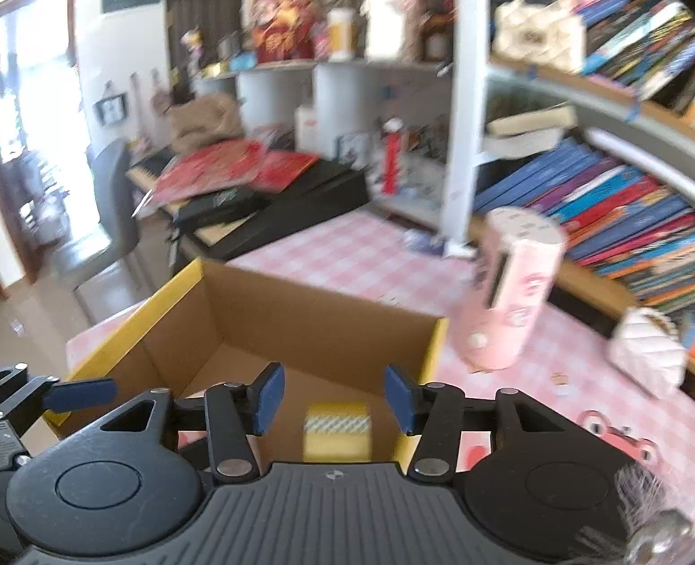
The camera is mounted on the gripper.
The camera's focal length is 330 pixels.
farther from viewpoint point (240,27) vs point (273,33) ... Point (240,27).
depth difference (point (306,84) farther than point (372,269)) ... 20.2 inches.
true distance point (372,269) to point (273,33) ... 26.4 inches.
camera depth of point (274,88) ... 38.5 inches.
